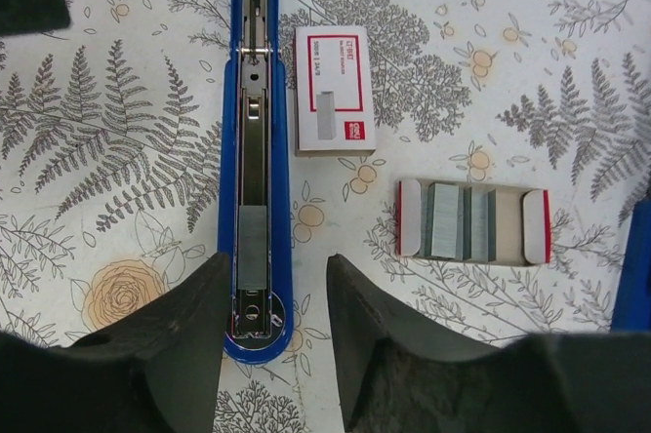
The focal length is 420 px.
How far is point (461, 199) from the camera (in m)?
0.209
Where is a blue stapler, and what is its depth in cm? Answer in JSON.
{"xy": [254, 192], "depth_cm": 18.5}
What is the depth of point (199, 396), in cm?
9.7
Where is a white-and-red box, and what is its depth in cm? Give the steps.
Location: (335, 100)
Edges: (297, 91), (370, 89)
Apparent size = √((370 − 297)² + (91 − 89)²) = 73 px
Actual size ≈ 3.7 cm
Distance from the camera = focal length × actual size ÷ apparent size = 420 × 3.7 ÷ 73 = 21.3 cm
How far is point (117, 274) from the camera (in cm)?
20.3
